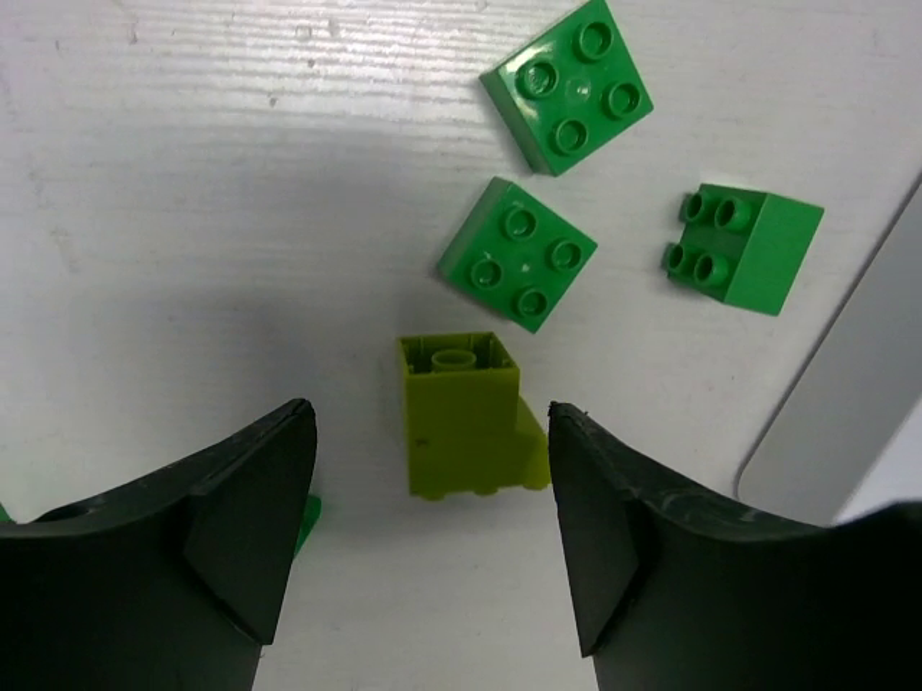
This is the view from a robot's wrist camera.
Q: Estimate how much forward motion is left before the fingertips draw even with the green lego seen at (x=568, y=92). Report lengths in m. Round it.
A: Roughly 0.06 metres.
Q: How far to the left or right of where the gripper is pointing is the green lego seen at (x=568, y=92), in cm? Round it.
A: From here, 3 centimetres right.
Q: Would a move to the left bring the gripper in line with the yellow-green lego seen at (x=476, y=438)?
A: No.
